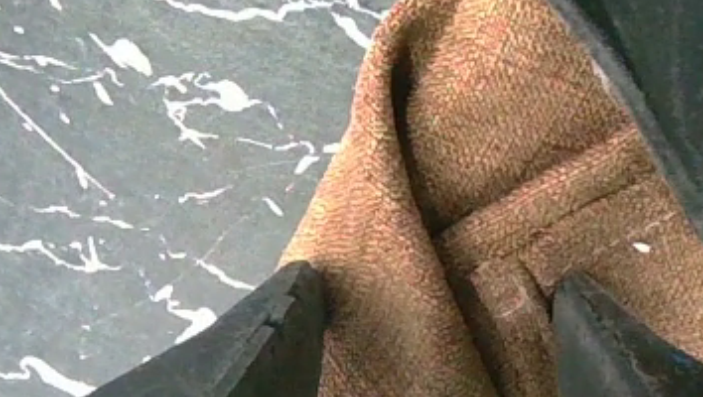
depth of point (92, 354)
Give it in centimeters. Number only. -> 21.2
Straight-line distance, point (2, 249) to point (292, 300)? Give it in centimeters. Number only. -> 11.0
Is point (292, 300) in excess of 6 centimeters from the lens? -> Yep
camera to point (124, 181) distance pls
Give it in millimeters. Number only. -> 186
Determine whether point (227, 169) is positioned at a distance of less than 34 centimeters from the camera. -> Yep
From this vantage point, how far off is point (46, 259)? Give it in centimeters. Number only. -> 20.4
